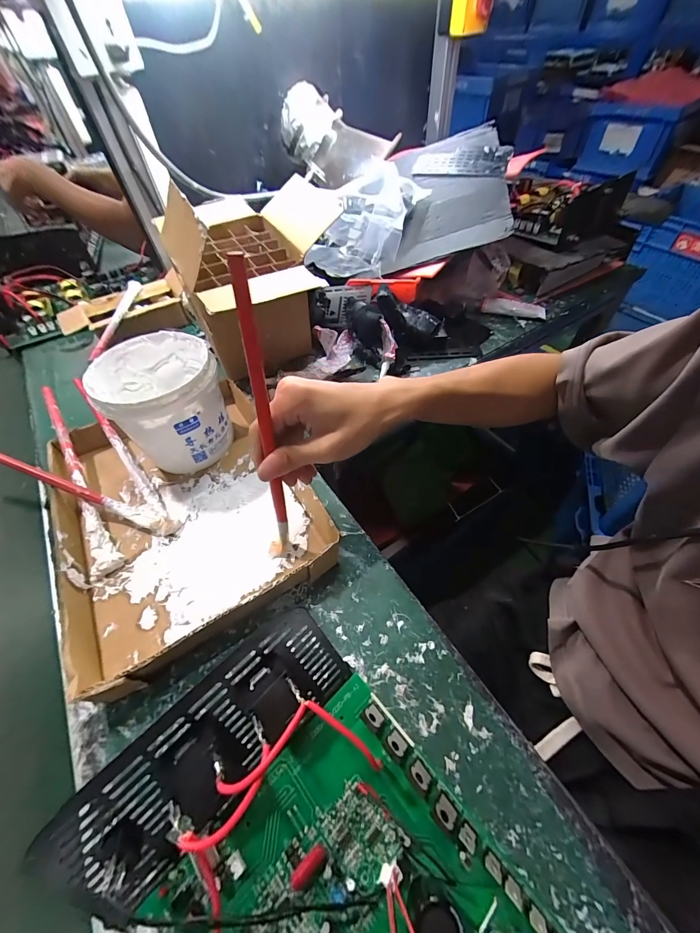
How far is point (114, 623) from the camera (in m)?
0.351
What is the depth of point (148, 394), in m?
0.338
